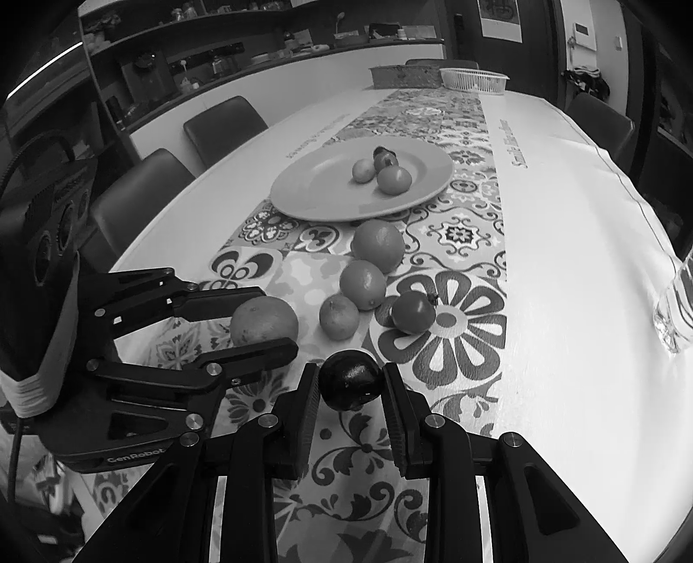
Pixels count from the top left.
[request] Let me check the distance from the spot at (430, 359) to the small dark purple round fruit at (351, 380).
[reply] 7.0 centimetres.
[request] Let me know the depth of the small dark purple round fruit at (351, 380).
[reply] 10.7 centimetres.
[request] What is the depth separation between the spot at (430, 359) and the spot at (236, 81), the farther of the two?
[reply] 74.4 centimetres.
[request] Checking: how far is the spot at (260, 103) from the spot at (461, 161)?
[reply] 131.4 centimetres.
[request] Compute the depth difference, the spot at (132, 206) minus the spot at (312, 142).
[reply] 16.3 centimetres.
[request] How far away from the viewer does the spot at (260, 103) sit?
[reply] 108.3 centimetres.
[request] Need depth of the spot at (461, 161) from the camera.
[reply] 30.4 centimetres.
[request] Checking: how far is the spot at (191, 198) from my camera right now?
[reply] 43.1 centimetres.
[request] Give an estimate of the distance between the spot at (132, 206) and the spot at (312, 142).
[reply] 65.6 centimetres.
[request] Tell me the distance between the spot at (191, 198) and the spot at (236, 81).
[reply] 102.5 centimetres.
